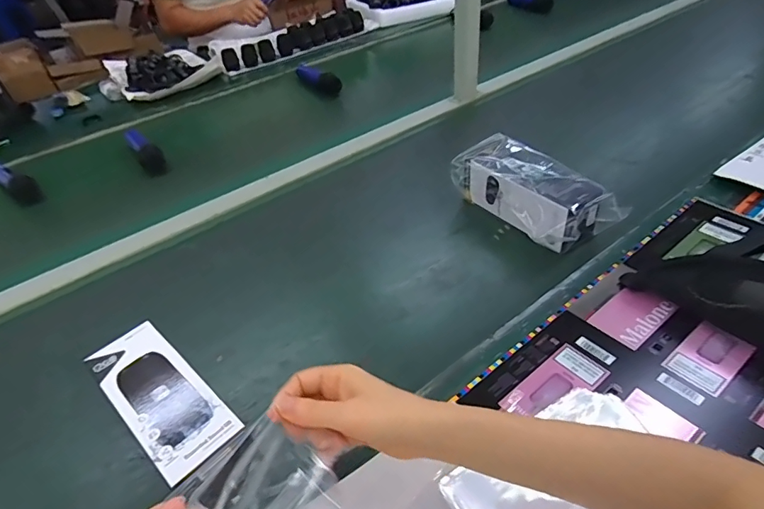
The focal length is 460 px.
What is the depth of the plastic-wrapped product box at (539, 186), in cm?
67.7
